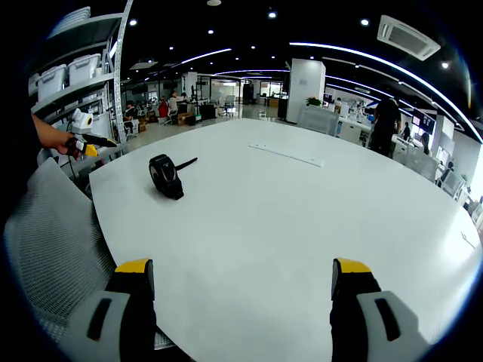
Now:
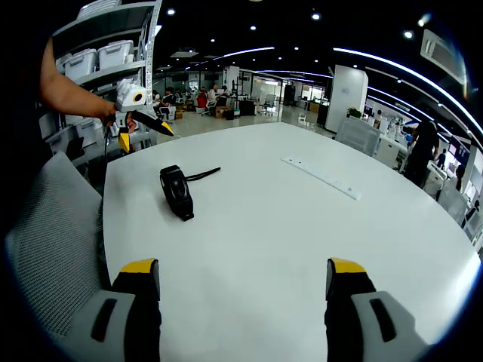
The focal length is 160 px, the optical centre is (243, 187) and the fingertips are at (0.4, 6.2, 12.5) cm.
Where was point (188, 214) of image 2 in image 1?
[179, 192]
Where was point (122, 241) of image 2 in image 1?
[120, 228]
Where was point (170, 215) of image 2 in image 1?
[161, 198]
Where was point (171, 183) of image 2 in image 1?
[162, 167]
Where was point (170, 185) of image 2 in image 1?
[161, 169]
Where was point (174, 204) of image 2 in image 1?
[165, 187]
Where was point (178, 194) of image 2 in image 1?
[169, 175]
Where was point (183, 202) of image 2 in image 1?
[173, 183]
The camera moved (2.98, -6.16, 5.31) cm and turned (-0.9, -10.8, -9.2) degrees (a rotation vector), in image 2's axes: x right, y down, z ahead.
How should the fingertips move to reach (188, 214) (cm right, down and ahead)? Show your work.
In image 1: (179, 192)
Lens distortion: small
With the camera's turn undone = (179, 192) rotated by (0.9, 10.8, 9.2) degrees = (212, 182)
Parallax in y = 182 − 214 = -32 px
Pixels from centre = 182 − 187 = -5 px
Depth = (focal length × move down − pixels from centre × move ahead) / parallax = (160 × (-6.16) − (-5) × 5.31) / (-32) = (-985.6 − (-26.55)) / (-32) = -959.05 / (-32) = 30.0 cm
Right of the camera ≈ -10.9 cm
Down from the camera ≈ 5.4 cm
Offset = (right, down, depth) − fingertips = (-10.9, 5.4, 30.0) − (0.4, 6.2, 12.5) = (-11.3, -0.8, 17.5) cm
If I closed now, would that point be between the fingertips? no
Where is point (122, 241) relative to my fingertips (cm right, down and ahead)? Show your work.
In image 1: (120, 228)
Lens distortion: too large to triangulate
Depth ≈ 22.7 cm
Right of the camera ≈ -23.2 cm
Down from the camera ≈ 10.4 cm
Offset = (right, down, depth) − fingertips = (-23.2, 10.4, 22.7) − (0.4, 6.2, 12.5) = (-23.6, 4.2, 10.2) cm
If I closed now, would that point be between the fingertips? no
